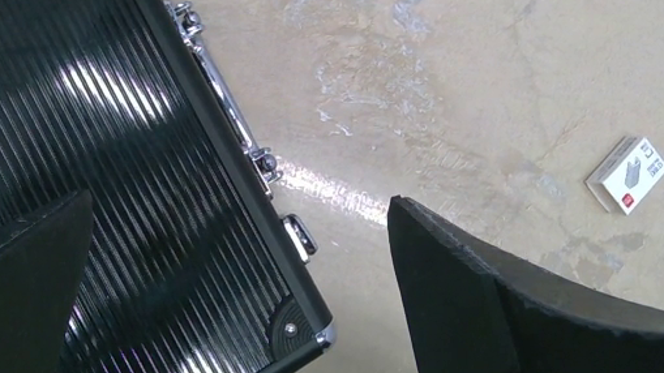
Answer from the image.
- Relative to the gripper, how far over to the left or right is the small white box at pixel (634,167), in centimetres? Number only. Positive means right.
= 27.4
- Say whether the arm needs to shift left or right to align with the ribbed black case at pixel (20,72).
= left
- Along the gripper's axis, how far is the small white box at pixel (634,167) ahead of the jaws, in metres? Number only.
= 0.135
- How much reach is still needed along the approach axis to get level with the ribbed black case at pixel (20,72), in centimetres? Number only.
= 10.6
